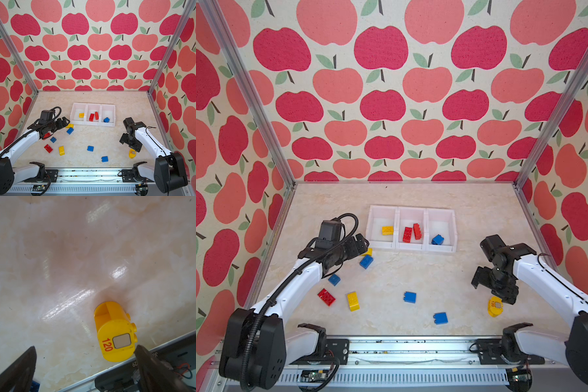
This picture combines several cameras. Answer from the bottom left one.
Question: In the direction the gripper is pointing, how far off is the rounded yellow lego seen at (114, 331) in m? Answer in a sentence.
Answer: It's 0.021 metres.

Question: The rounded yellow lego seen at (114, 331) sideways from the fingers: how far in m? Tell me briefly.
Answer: Close to 0.031 metres to the right.

